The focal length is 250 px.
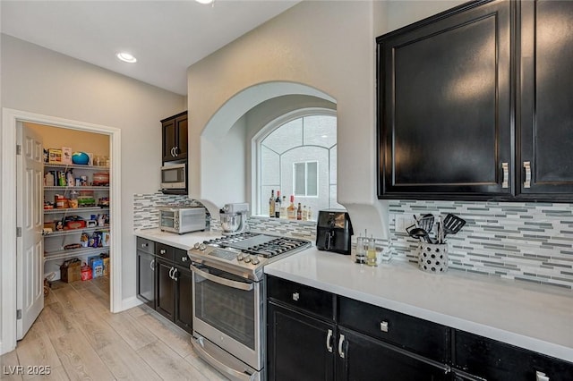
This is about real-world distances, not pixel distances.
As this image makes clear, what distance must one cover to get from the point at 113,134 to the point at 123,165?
0.36m

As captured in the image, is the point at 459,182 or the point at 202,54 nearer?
the point at 459,182

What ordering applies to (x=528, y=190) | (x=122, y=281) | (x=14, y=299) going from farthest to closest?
(x=122, y=281), (x=14, y=299), (x=528, y=190)

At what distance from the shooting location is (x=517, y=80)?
44.2 inches

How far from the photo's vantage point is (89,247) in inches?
165

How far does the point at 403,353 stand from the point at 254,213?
216 centimetres

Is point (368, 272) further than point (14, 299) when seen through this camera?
No

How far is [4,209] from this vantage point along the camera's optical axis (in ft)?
7.11

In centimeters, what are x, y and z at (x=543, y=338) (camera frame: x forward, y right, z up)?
(85, 88, -51)

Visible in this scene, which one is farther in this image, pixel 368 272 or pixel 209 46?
pixel 209 46

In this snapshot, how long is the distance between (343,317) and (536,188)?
3.52 feet

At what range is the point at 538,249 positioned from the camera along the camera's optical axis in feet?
4.28

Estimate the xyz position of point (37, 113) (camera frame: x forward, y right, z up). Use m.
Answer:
(2.35, -2.35, 0.73)

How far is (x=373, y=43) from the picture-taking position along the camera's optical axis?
5.01 ft

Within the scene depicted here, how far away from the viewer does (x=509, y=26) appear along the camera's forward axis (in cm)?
114

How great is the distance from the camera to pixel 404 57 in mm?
1436

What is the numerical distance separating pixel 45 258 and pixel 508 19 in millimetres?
5497

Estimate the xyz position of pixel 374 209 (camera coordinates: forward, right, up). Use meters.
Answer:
(1.62, 0.57, -0.13)

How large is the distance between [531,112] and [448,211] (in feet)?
2.21

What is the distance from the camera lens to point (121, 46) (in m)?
2.37

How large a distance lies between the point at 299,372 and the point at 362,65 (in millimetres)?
1927

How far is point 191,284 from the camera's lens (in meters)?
2.27

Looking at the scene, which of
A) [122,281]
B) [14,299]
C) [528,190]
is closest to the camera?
[528,190]
